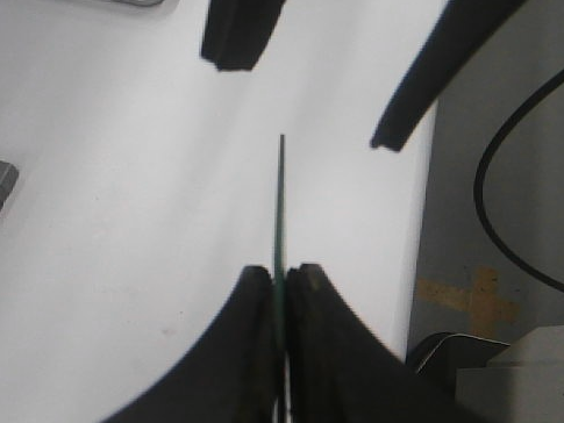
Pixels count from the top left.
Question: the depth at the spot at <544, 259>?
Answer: 1100 millimetres

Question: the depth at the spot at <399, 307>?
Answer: 285 millimetres

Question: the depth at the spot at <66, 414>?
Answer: 262 millimetres

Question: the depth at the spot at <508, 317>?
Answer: 1043 millimetres

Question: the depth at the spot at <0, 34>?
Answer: 358 millimetres

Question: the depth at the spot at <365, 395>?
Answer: 73 millimetres

